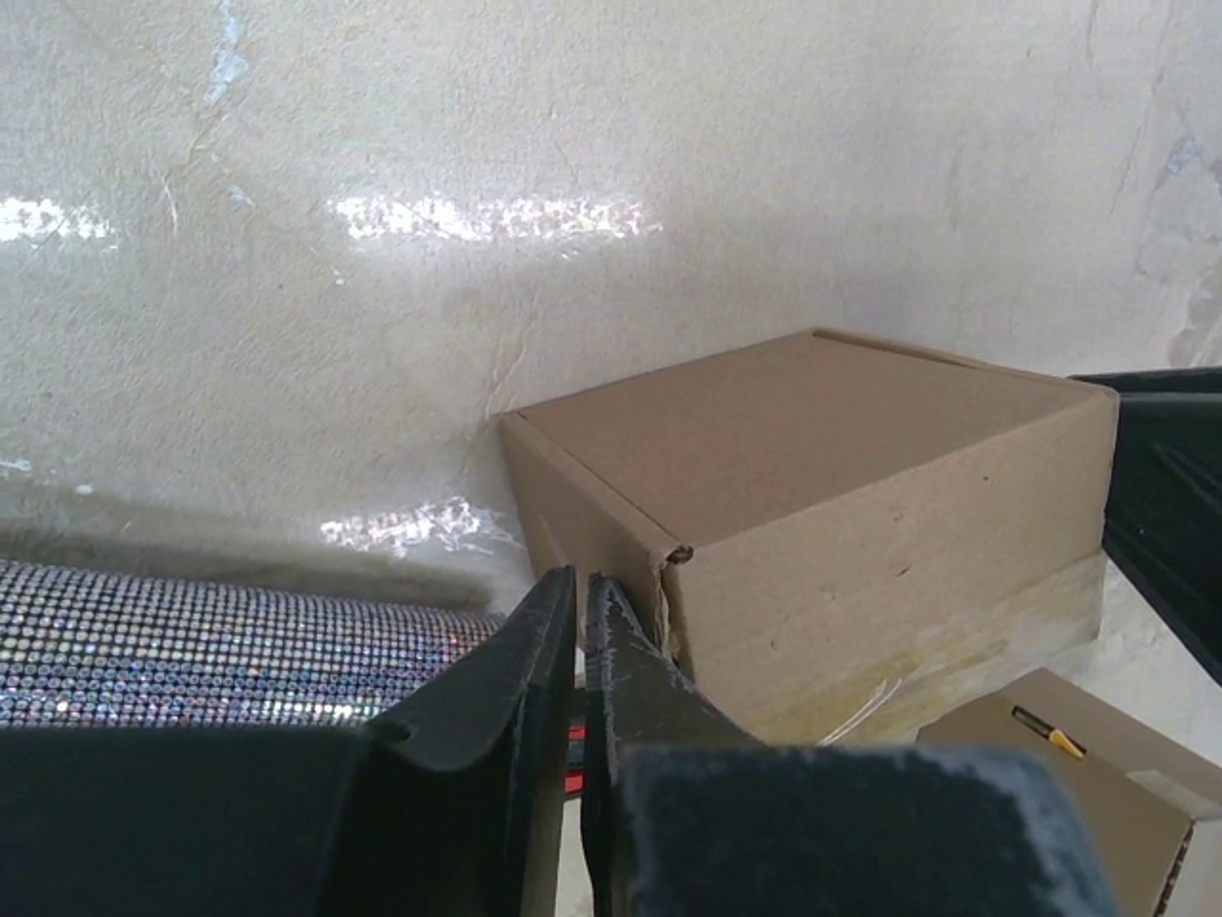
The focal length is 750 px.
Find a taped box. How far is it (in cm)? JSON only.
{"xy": [850, 526], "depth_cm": 13.7}
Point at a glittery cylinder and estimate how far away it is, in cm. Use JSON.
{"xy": [100, 648], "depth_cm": 15.3}
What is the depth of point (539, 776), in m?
0.09
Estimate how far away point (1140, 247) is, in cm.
30.2
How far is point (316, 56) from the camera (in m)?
0.17
